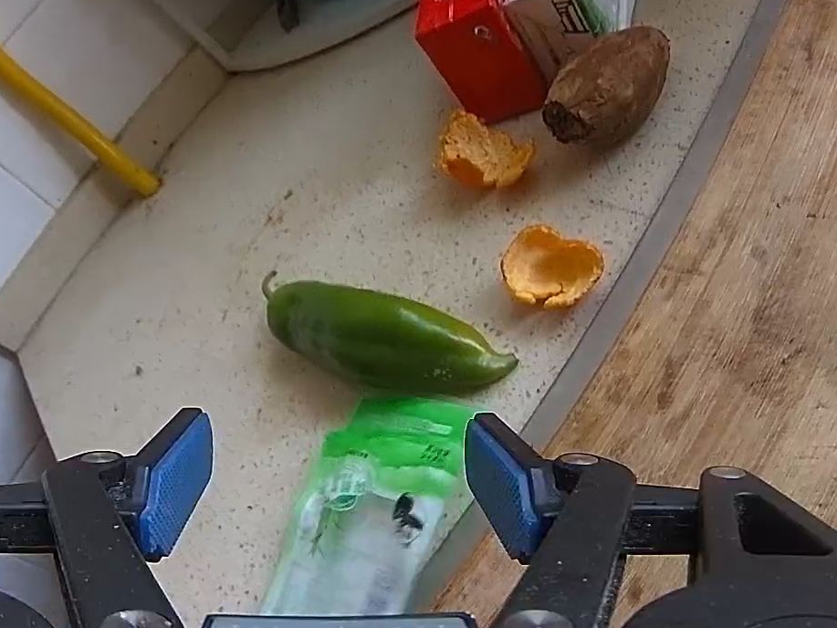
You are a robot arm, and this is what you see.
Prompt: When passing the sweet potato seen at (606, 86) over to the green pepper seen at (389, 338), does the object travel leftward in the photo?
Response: Yes.

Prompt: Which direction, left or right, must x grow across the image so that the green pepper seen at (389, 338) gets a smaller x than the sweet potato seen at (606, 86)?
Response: Right.

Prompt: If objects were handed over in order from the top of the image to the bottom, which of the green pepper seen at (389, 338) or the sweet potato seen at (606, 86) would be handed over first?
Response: The sweet potato.

